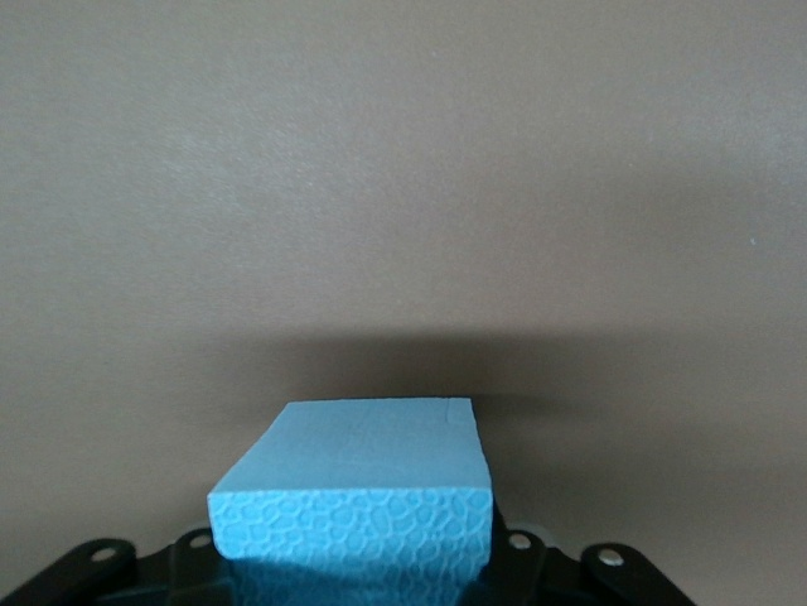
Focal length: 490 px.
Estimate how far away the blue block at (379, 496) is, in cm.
10.3
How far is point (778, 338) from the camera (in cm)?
17.7
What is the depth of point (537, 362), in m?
0.170
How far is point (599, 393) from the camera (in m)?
0.174
